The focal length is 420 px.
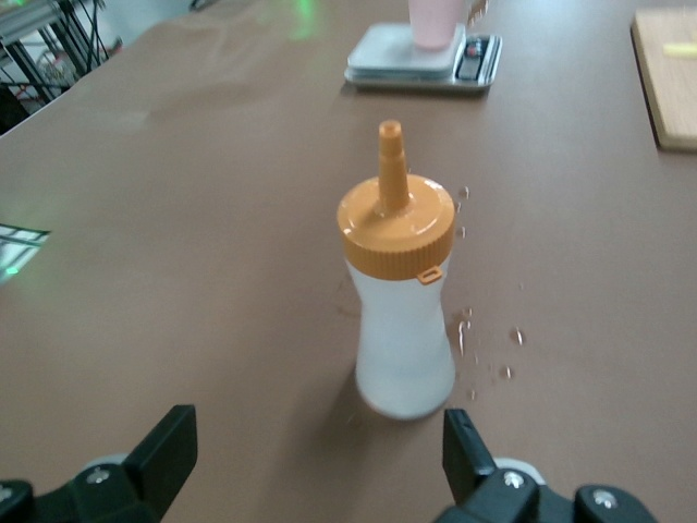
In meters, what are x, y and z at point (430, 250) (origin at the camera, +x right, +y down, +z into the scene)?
(0.032, -0.005, 0.172)

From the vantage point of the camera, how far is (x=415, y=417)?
283 mm

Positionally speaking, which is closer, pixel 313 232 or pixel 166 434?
pixel 166 434

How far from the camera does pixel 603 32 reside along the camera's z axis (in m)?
0.626

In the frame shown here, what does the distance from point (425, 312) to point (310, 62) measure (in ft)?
1.957

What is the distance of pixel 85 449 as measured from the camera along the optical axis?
0.298m

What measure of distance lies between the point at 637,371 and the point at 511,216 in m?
0.169

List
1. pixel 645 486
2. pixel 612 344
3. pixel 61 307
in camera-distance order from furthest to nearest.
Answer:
pixel 61 307 → pixel 612 344 → pixel 645 486

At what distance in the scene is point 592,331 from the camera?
31.1cm

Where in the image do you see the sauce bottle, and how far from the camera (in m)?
(402, 315), 0.203 m

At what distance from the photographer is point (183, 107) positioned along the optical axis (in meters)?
0.630

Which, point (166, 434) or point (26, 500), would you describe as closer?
point (26, 500)

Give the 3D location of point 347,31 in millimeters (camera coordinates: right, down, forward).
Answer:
(-6, -414, 747)

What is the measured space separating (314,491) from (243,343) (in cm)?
12.8

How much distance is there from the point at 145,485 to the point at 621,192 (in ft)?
1.464

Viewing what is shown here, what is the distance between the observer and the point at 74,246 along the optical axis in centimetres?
44.8

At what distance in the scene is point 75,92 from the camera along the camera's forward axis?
0.716 meters

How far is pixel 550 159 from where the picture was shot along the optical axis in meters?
0.446
